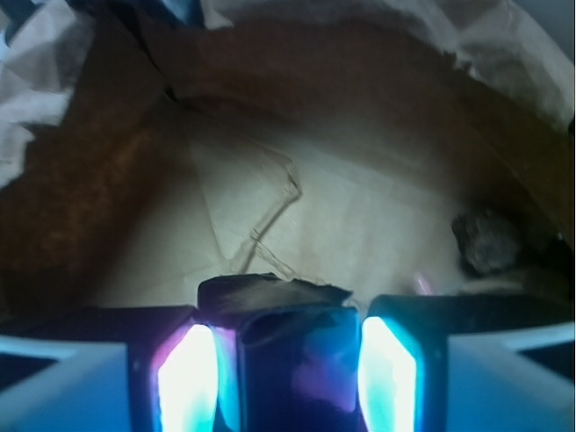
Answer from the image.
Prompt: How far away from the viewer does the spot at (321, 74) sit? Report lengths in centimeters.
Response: 14.4 cm.

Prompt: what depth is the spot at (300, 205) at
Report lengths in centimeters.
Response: 17.2 cm.

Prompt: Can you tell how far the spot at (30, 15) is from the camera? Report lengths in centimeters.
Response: 7.4 cm.

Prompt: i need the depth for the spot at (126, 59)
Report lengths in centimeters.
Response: 12.4 cm.

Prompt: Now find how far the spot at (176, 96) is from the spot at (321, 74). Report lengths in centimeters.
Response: 8.8 cm.

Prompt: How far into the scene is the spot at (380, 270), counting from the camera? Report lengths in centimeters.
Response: 16.1 cm.

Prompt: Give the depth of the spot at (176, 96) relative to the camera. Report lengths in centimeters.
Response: 17.6 cm.

